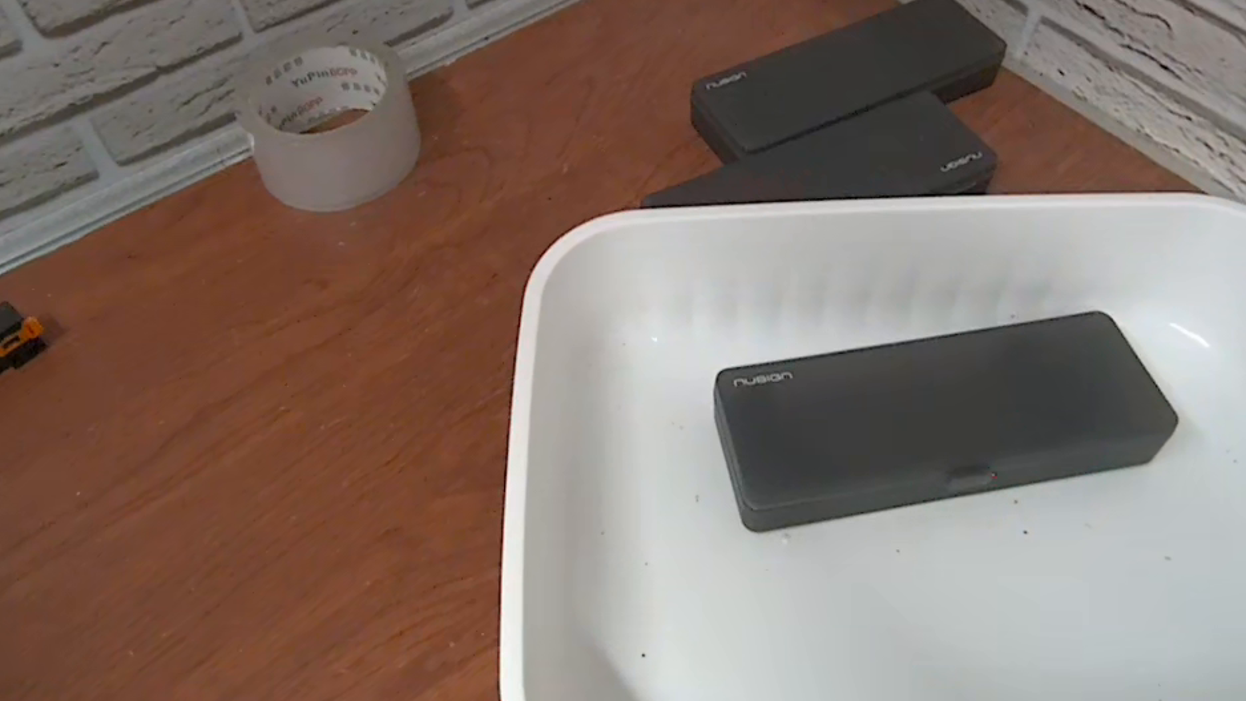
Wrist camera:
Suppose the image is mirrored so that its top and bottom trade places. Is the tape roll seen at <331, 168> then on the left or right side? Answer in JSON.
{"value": "left"}
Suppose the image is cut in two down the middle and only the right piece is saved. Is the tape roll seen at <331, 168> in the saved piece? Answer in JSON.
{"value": "no"}
